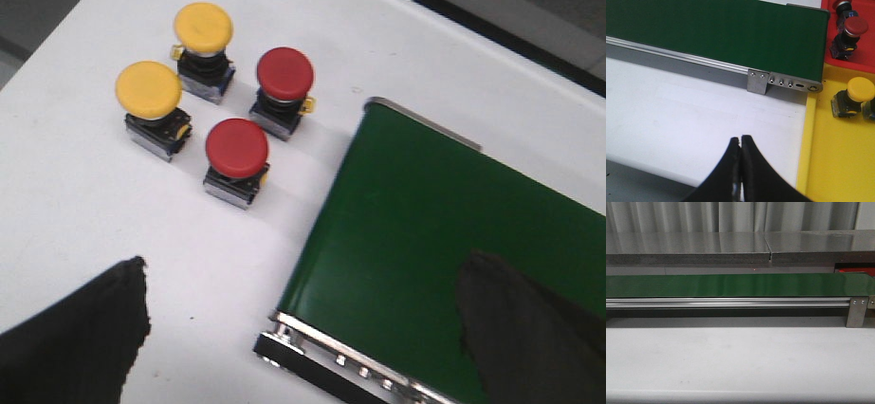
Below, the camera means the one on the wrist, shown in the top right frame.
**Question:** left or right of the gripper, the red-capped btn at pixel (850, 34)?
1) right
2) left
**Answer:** 1

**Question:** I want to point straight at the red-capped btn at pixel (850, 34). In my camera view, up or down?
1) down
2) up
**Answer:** 2

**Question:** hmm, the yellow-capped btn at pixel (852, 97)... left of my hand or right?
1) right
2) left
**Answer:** 1

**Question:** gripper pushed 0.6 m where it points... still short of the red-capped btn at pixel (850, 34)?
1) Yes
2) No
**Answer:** 2

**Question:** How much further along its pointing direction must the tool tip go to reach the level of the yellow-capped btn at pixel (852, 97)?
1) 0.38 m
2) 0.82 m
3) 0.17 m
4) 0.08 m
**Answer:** 3

